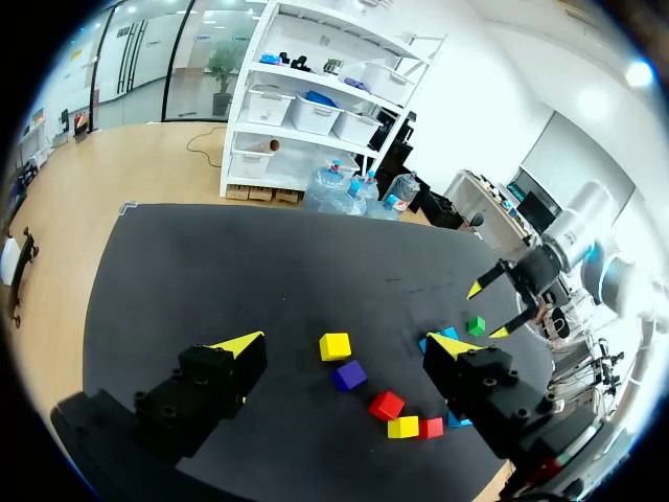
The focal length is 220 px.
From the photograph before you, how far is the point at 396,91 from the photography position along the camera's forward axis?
117.4 centimetres

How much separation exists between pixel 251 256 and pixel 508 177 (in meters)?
3.929

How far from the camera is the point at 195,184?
1.403 m

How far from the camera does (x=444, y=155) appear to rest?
236.3cm

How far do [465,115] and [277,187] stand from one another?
7.572 feet

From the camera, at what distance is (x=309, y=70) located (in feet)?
3.657

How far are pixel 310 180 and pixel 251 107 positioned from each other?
0.665 meters

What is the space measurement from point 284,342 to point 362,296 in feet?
0.511

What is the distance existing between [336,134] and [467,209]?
2.580m

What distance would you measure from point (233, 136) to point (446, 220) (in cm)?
235.9

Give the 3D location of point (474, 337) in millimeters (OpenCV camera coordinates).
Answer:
(292, 184, 410)

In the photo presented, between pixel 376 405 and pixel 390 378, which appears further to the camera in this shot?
pixel 390 378

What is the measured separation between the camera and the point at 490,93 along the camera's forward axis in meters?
1.684

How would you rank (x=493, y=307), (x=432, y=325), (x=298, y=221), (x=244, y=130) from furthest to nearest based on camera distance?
(x=244, y=130), (x=493, y=307), (x=298, y=221), (x=432, y=325)

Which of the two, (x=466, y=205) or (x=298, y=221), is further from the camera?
(x=466, y=205)

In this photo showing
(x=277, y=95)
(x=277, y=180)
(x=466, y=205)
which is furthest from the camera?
(x=466, y=205)

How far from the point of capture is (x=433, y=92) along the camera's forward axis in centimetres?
171.6

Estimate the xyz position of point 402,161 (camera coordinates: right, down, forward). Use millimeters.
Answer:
(544, -878, 1871)

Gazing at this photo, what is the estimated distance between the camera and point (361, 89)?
1.194 metres

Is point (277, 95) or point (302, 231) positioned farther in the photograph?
point (277, 95)

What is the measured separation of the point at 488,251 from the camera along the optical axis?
0.793 metres

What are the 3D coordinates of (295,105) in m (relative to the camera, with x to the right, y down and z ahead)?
(-0.335, -1.022, 1.213)

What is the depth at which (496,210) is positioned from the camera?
2.694 metres
